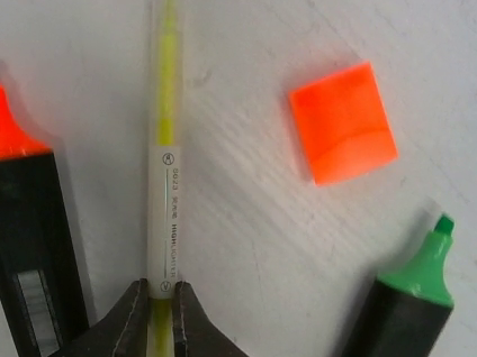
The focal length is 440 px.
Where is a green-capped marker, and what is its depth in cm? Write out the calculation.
Location: (408, 305)
Edges: (374, 282), (447, 318)
Size in pixels = √((447 − 374)² + (318 − 282)²) = 81 px
True size ≈ 2.5 cm
Depth = focal length × true size ÷ size in pixels = 440 × 2.5 ÷ 81 = 13.6 cm
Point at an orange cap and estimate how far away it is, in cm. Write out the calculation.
Location: (339, 111)
Edges: (328, 77), (358, 174)
Size in pixels = √((358 − 328)² + (174 − 77)²) = 102 px
True size ≈ 3.1 cm
Depth = focal length × true size ÷ size in pixels = 440 × 3.1 ÷ 102 = 13.4 cm
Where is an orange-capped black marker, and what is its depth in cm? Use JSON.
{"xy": [8, 170], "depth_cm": 12.5}
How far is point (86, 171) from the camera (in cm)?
14.2
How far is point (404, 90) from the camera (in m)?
0.14
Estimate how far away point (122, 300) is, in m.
0.13
